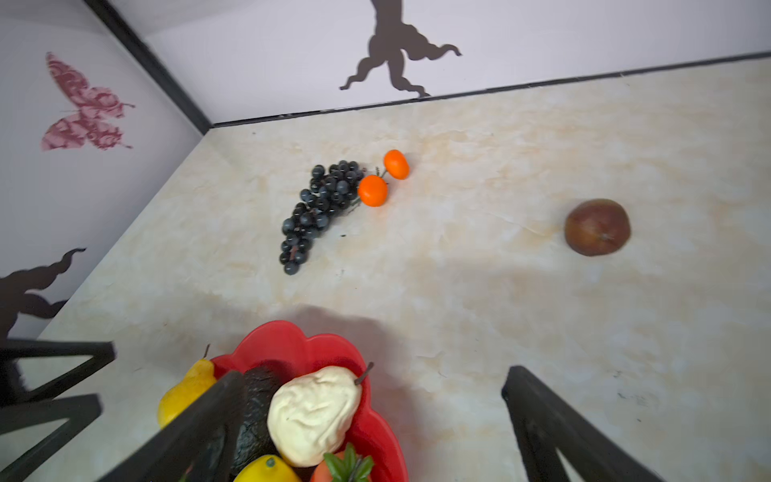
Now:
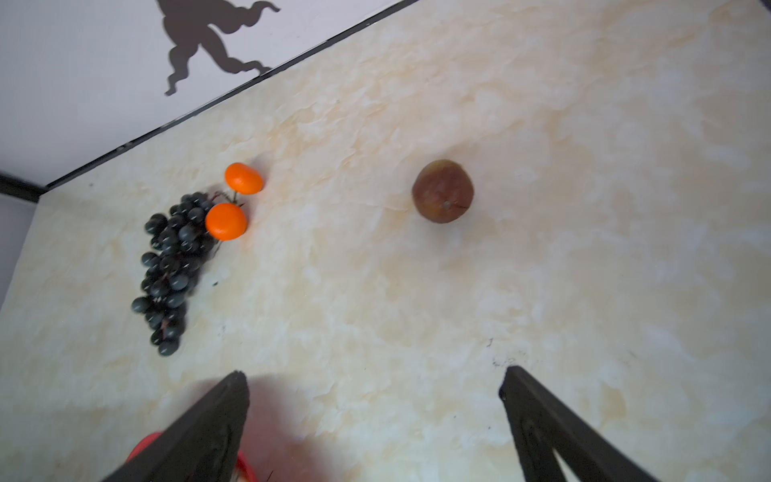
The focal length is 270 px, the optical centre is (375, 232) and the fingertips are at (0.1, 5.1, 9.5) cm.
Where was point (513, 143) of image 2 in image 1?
[671, 215]
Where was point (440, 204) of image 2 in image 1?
[598, 234]
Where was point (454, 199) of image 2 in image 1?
[611, 235]
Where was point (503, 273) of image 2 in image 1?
[643, 319]
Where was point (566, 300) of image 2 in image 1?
[712, 366]
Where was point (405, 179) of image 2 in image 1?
[549, 210]
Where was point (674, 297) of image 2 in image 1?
out of view
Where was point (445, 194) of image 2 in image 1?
[607, 227]
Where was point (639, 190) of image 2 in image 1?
out of view
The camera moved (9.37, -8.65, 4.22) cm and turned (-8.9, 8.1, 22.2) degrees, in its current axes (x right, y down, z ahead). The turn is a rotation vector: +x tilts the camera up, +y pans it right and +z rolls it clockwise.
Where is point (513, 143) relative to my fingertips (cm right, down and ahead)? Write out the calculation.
Same point in image 1: (671, 215)
Lens distortion: small
Corrected for the turn = (671, 215) rotated by (8.9, -8.1, -22.2) degrees = (578, 82)
Disparity in x = 578 - 513 = 65 px
Pixels from centre = 578 - 375 = 203 px
Depth = (focal length × move right - pixels from centre × move ahead) / disparity = (270 × 9.37 - 203 × 4.22) / 65 = (2529.9 - 856.66) / 65 = 1673.24 / 65 = 25.7 cm
Right of the camera ≈ 13.1 cm
Down from the camera ≈ -7.9 cm
From the fingertips = (right, down, depth) - fingertips = (13.1, -7.9, 25.7) - (0.1, 5.1, 9.5) = (13.0, -13.0, 16.2) cm
Is that point where the fingertips would close? no
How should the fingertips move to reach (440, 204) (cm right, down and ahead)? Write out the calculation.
Same point in image 1: (598, 234)
Lens distortion: small
Corrected for the turn = (598, 234) rotated by (8.9, -8.1, -22.2) degrees = (525, 122)
Disparity in x = 525 - 440 = 85 px
Pixels from centre = 525 - 375 = 150 px
Depth = (focal length × move right - pixels from centre × move ahead) / disparity = (270 × 9.37 - 150 × 4.22) / 85 = (2529.9 - 633) / 85 = 1896.9 / 85 = 22.3 cm
Right of the camera ≈ 5.4 cm
Down from the camera ≈ -2.1 cm
From the fingertips = (right, down, depth) - fingertips = (5.4, -2.1, 22.3) - (0.1, 5.1, 9.5) = (5.3, -7.2, 12.8) cm
Is that point where the fingertips would close? no
